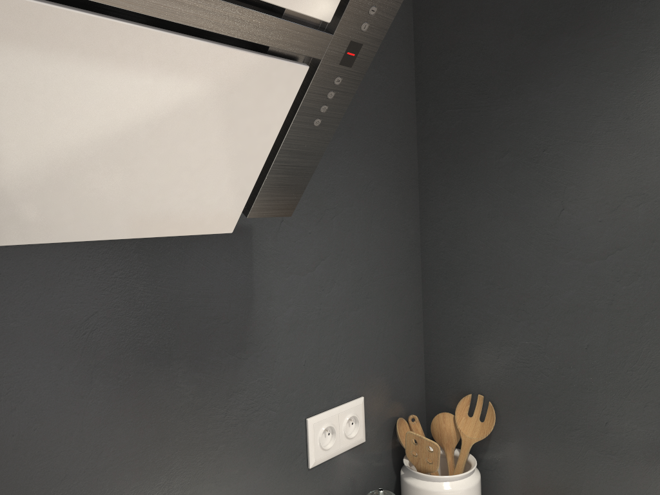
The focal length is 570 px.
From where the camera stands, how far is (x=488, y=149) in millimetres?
1078

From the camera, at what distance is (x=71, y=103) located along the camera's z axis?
1.62ft

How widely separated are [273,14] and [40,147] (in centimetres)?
25

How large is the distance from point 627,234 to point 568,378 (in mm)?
270

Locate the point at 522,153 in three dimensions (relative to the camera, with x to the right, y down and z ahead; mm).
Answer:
(348, -170, 1034)

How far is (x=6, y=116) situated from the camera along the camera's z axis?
468 millimetres

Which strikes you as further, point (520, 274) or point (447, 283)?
point (447, 283)

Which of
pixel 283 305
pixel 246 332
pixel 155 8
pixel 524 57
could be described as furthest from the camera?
pixel 524 57

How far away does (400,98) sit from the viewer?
1141 millimetres

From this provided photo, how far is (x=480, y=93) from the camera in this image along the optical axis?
1081 mm

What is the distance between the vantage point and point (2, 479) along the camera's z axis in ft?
2.01

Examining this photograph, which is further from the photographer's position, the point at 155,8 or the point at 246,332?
the point at 246,332

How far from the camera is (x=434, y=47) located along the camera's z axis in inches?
45.0

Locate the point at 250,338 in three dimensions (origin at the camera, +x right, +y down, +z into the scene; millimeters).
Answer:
(-120, 136, 861)

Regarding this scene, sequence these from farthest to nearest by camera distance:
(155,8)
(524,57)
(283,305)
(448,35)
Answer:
(448,35) > (524,57) > (283,305) > (155,8)

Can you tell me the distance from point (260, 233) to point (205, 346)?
189 millimetres

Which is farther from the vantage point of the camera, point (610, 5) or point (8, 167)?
point (610, 5)

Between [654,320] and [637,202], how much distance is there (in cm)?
19

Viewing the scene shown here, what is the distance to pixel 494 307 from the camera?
1.09 metres

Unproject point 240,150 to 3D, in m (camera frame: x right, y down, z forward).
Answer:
(-0.10, -0.11, 0.66)

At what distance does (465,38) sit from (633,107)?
342 millimetres

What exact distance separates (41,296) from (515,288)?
0.79 meters

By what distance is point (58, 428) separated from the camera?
0.66 metres
